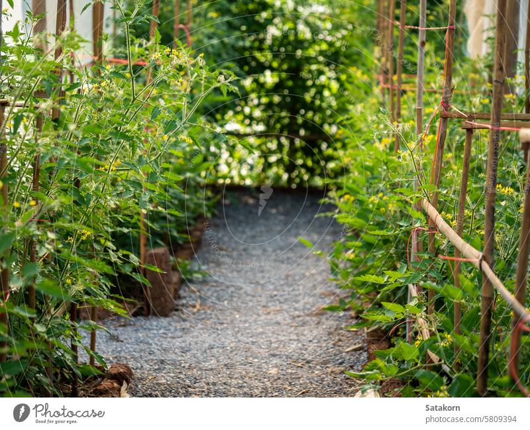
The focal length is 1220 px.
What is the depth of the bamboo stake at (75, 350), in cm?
461.7
